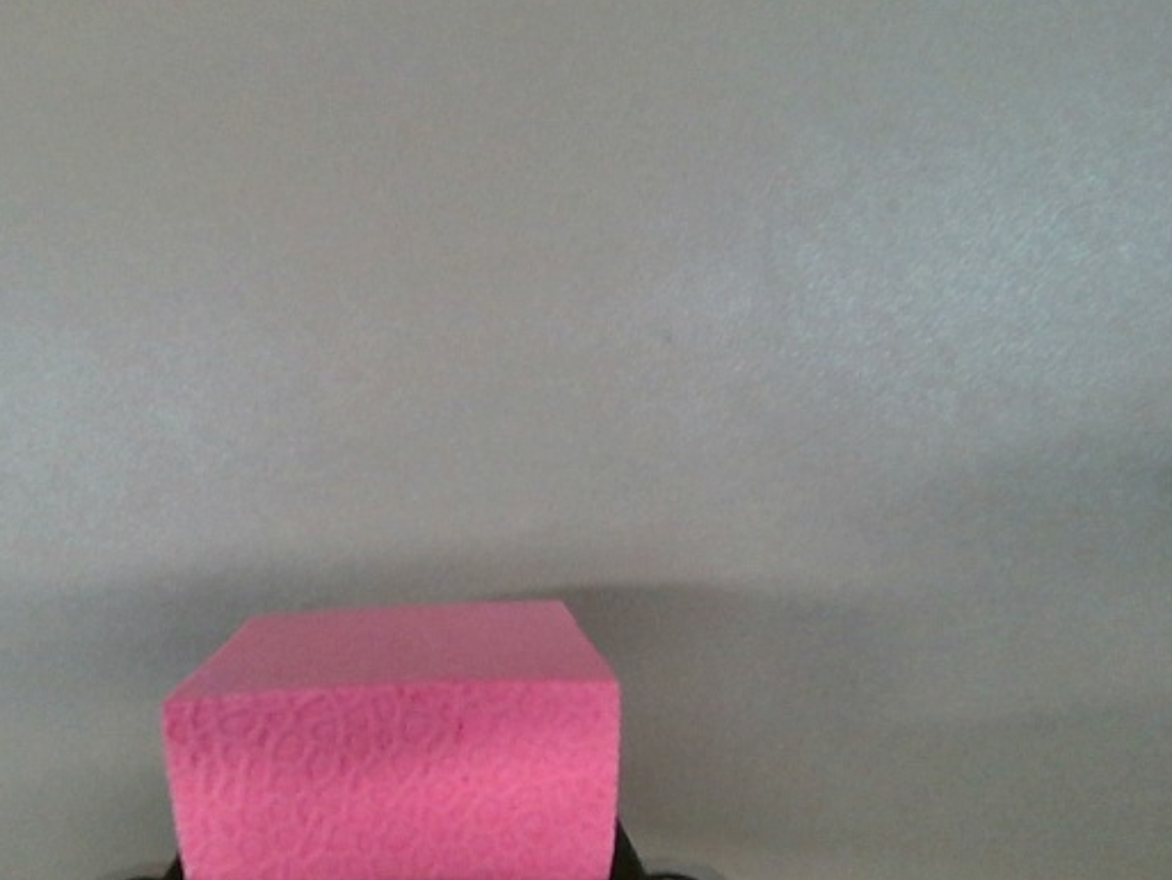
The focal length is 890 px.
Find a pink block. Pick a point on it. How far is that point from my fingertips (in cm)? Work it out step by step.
Where the fingertips would meet: at (415, 808), depth ≈ 16.4 cm
Pink block: at (394, 773), depth ≈ 11.0 cm
Forward = object depth - fingertip depth = 11.0 - 16.4 = -5.4 cm
Right of the fingertips ≈ 0.1 cm
Down from the fingertips ≈ -2.4 cm
Straight-line distance = √(forward² + right² + down²) = √((-5.4)² + 0.1² + (-2.4)²) = 5.9 cm
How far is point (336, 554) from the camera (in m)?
0.226
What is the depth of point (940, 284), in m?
0.201
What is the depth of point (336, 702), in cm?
10.9
